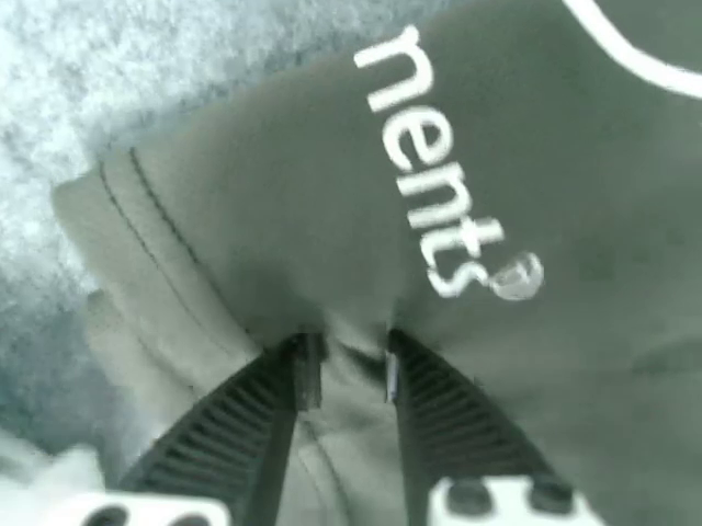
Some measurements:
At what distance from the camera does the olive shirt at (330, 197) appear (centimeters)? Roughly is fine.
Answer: 10
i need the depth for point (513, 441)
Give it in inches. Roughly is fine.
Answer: 3
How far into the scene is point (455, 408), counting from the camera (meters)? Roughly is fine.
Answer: 0.10
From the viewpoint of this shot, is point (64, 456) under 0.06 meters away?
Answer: No
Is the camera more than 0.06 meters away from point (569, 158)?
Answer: Yes
